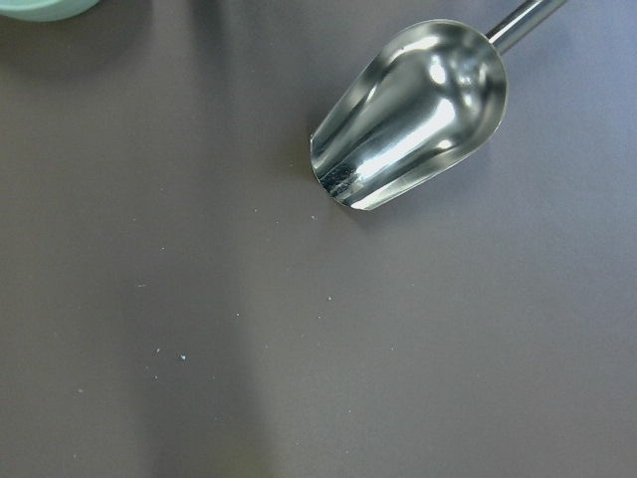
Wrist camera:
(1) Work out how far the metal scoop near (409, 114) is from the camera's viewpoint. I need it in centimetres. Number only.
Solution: 32.9
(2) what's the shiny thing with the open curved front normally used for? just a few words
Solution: scooping up dry goods or ice
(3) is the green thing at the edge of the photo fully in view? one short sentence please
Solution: no, it's cut off at the top left.
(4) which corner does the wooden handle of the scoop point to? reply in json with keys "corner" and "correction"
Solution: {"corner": "top right", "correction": "the handle is metal, not wooden"}
